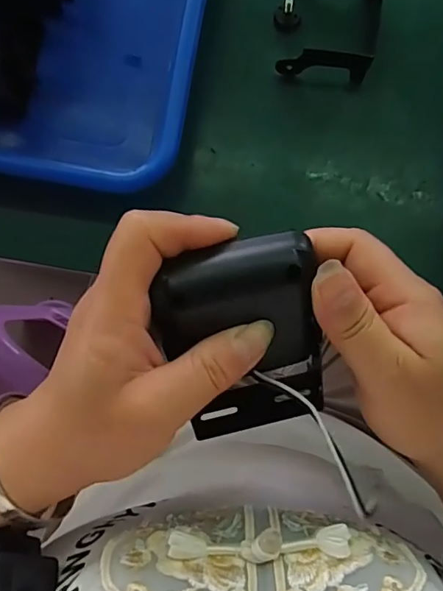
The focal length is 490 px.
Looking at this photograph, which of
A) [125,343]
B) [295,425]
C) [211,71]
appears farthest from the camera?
[295,425]

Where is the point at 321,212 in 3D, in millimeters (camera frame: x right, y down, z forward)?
(59, -49, 284)

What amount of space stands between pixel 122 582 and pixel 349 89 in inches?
11.12

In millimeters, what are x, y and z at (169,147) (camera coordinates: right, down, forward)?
(-28, -80, 266)

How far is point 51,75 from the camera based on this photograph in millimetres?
293

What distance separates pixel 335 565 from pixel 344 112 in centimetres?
24.0

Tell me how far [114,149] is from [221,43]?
0.097m

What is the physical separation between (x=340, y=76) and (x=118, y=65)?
0.133 metres

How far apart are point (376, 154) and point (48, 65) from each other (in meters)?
0.201

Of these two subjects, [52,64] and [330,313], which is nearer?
[330,313]

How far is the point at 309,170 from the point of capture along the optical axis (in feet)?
0.940

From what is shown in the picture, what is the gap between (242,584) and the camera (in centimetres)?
19.7

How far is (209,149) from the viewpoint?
0.959 feet

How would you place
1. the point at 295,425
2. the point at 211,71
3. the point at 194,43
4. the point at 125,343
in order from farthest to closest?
the point at 295,425
the point at 211,71
the point at 194,43
the point at 125,343

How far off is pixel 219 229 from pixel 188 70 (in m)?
0.122

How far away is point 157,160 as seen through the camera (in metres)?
0.264

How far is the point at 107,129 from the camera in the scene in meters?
0.289

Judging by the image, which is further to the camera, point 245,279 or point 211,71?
point 211,71

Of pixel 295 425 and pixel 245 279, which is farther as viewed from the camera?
pixel 295 425

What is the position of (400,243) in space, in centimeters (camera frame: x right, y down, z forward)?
(10.6, -3.1, 28.6)

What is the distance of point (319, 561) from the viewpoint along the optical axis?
20.4 cm

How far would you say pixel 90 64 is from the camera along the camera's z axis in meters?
0.294

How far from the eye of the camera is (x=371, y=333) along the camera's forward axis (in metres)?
0.189
